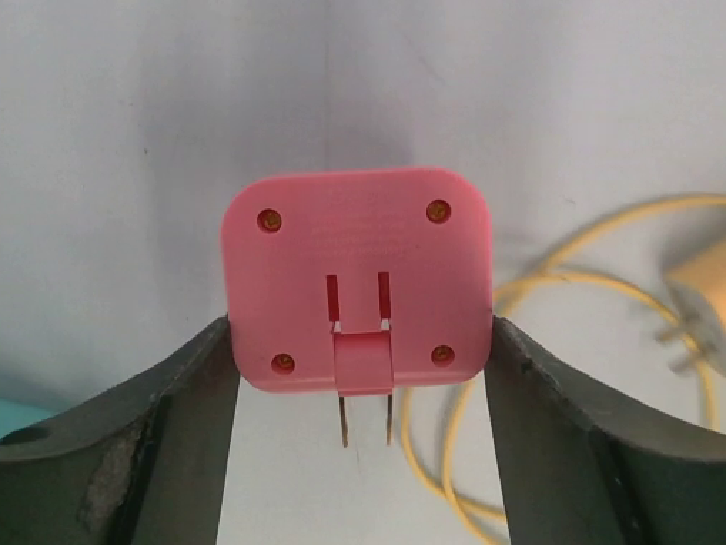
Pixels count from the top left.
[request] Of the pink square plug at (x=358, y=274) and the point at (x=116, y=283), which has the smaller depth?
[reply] the pink square plug at (x=358, y=274)
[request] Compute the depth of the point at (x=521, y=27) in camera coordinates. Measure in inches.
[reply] 7.0 in
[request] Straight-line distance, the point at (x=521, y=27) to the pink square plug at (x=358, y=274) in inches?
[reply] 4.1 in
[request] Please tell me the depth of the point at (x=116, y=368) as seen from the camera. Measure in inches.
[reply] 7.6 in
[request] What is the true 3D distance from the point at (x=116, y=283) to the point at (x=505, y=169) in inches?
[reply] 5.3 in
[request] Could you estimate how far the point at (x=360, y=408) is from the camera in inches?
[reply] 7.9 in
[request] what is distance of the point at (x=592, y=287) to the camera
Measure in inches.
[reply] 7.7 in
